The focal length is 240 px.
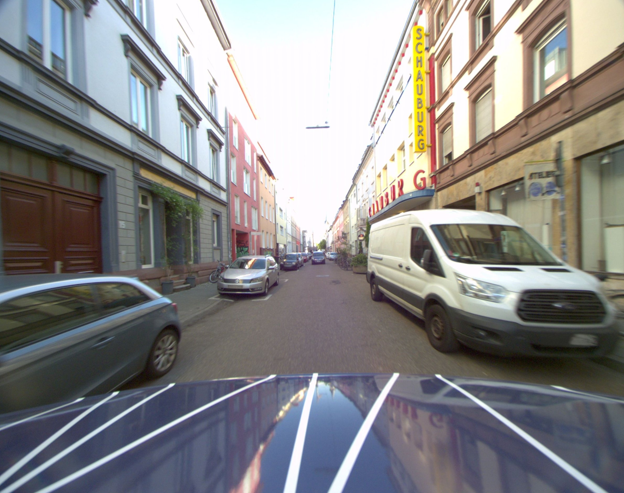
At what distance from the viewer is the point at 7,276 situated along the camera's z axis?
471 centimetres

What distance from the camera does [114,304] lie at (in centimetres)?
272

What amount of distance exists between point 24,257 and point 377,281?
799 centimetres

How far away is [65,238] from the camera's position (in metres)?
5.85

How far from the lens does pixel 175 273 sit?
10.1m

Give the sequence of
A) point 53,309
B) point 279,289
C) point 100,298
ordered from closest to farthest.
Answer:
point 53,309, point 100,298, point 279,289

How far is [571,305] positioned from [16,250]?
9.13 m

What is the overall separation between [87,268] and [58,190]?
1.98 meters

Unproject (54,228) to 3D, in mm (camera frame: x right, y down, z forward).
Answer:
(-5877, -399, 5604)

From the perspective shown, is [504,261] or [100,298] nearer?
[100,298]

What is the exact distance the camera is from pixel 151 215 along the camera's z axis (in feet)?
28.7

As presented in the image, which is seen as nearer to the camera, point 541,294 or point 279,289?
point 541,294

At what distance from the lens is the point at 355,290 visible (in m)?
10.1

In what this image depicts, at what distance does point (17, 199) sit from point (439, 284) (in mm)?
8050

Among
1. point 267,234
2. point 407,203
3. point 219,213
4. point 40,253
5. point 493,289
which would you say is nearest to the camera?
point 493,289

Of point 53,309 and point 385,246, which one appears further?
point 385,246

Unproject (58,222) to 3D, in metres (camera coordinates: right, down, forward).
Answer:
(-5.87, -0.55, 5.67)

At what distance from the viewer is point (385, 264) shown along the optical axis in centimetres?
595

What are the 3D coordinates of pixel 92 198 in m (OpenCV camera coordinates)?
(-6.01, -1.32, 6.74)

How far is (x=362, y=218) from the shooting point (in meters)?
29.9

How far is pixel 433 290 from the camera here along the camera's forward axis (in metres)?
3.64

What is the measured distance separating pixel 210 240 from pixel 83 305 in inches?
436

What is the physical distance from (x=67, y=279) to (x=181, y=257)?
4353 millimetres
